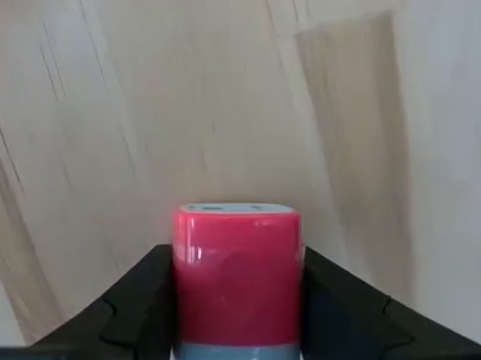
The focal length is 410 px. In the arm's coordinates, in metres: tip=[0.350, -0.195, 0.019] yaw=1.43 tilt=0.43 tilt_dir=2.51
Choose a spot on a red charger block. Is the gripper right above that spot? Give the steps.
Red charger block: at (236, 280)
Spot straight below the gripper: (229, 272)
Offset right in the picture ≈ -0.006 m
Offset up in the picture ≈ 0.002 m
Picture right, in the arm's axes = (cos(yaw), sin(yaw)) = (cos(1.43), sin(1.43)) = (0.140, 0.990)
Picture up, in the arm's axes = (-sin(yaw), cos(yaw)) = (-0.990, 0.140)
Move = offset right × picture right + offset up × picture up = -0.006 × (0.140, 0.990) + 0.002 × (-0.990, 0.140) = (-0.003, -0.006) m
Target = tip + move = (0.350, -0.195) + (-0.003, -0.006) = (0.347, -0.201) m
Distance to move = √((-0.003)² + (-0.006)²) = 0.007 m
Lined up (within 0.02 m)? 0.007 < 0.02, so yes
